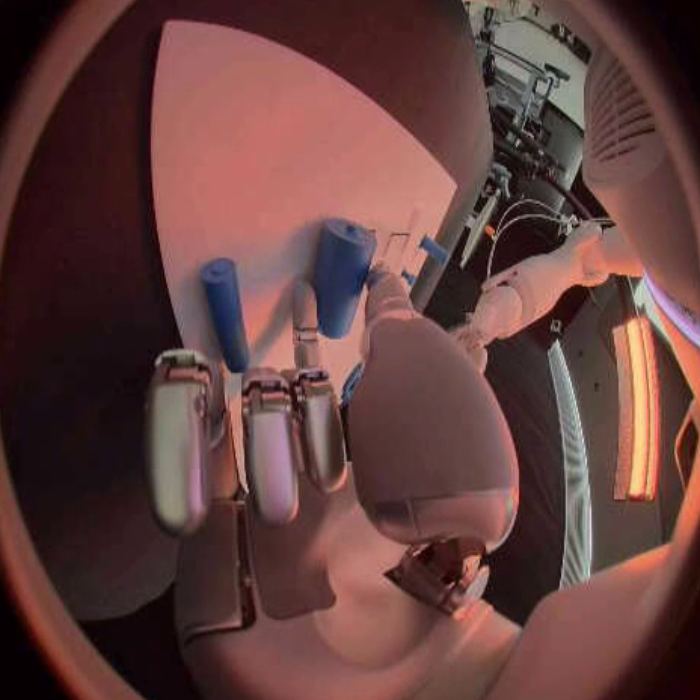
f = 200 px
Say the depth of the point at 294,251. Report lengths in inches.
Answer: roughly 4.3 inches
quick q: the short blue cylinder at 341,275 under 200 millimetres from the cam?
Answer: yes
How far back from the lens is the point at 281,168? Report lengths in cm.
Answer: roughly 7.5 centimetres
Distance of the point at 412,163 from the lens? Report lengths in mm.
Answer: roughly 147 millimetres
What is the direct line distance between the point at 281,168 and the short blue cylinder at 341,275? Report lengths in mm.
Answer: roughly 57 millimetres
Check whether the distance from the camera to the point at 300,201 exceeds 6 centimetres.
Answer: yes
